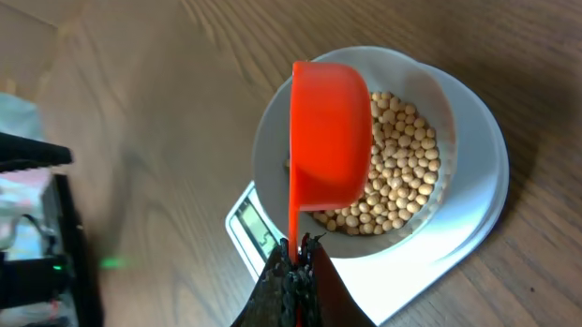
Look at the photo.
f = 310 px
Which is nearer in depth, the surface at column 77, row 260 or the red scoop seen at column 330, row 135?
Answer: The red scoop seen at column 330, row 135
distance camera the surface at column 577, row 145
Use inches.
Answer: ~7 inches
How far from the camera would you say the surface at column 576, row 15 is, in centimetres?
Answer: ~19 centimetres
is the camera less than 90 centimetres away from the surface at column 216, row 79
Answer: Yes
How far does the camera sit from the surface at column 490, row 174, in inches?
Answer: ~6 inches
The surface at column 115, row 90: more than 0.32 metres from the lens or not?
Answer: Yes
